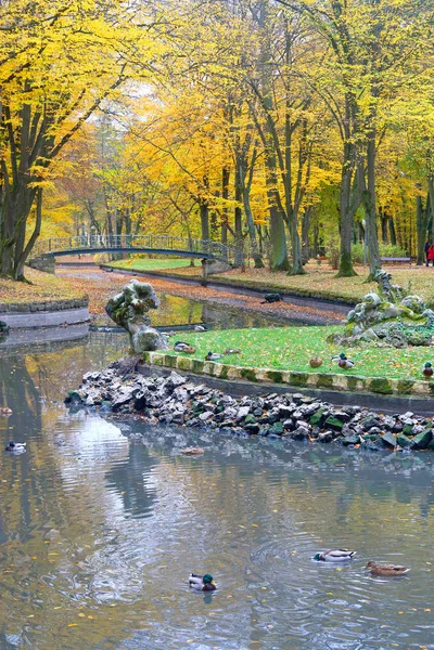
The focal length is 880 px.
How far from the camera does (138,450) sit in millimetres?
11750

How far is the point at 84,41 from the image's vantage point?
21984 mm

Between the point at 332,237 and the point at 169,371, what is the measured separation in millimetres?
29562

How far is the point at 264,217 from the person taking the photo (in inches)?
1991

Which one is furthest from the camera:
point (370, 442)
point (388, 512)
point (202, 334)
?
point (202, 334)

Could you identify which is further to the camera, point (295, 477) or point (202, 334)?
point (202, 334)

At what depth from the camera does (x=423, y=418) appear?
37.9 feet

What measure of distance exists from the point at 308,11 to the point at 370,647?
85.9 feet

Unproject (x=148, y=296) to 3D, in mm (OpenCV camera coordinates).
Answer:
(-1283, -535, 16422)

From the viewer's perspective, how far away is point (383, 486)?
9750 mm

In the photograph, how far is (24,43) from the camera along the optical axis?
22.1 metres

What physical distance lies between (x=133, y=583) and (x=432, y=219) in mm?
41800

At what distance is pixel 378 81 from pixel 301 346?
1628 cm

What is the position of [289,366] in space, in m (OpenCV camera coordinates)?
(1.09, 0.63, 13.34)

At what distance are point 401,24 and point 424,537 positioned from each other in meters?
24.5

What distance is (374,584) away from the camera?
686 centimetres

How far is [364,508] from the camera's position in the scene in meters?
8.97

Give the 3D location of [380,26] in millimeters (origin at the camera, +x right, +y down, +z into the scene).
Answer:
(5243, -9598, 28312)

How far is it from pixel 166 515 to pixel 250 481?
153cm

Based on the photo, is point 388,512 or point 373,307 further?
point 373,307

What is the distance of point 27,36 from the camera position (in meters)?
22.8

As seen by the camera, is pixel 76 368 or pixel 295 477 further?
pixel 76 368

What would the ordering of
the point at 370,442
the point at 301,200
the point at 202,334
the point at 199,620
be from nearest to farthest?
the point at 199,620, the point at 370,442, the point at 202,334, the point at 301,200
